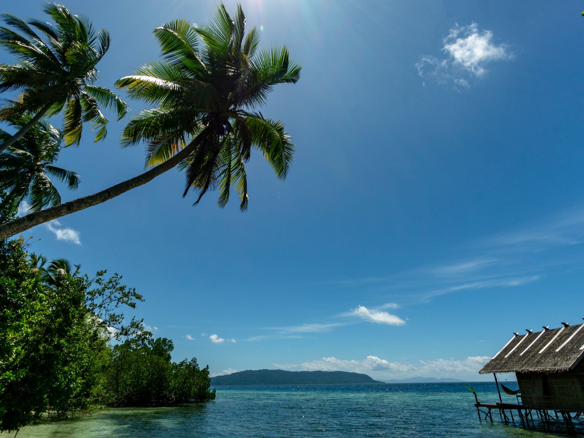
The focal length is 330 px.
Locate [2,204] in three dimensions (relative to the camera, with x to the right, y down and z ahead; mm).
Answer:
(-10239, -534, 11636)

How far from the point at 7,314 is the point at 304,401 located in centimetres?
6256

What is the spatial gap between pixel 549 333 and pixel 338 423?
18359 mm

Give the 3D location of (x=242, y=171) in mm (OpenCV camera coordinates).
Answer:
(-1858, -1755, 12310)

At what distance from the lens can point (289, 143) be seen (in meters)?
11.5

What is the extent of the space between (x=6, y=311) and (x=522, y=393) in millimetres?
26705

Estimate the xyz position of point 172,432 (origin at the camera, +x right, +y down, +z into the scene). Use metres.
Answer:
(-8.02, 14.24, 22.20)

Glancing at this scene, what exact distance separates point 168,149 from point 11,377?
8509 millimetres

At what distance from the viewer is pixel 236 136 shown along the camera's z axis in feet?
36.9

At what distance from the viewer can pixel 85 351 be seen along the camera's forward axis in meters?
16.1

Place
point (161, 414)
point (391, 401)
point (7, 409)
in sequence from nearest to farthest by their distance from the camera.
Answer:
point (7, 409) < point (161, 414) < point (391, 401)

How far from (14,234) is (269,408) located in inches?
1840

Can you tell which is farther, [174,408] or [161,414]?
[174,408]

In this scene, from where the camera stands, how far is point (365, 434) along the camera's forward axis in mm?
23053

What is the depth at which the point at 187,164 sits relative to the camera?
37.8 feet

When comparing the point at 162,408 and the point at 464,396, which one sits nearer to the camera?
the point at 162,408

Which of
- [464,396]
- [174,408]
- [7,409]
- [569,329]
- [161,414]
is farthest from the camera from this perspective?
[464,396]

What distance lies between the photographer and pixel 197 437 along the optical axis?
68.6 ft

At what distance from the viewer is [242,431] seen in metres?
24.4

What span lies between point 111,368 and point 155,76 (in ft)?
121

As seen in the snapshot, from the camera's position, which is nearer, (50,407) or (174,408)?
(50,407)

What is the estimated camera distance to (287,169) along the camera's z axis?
1168 cm

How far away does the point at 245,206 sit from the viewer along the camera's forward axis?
12.5m
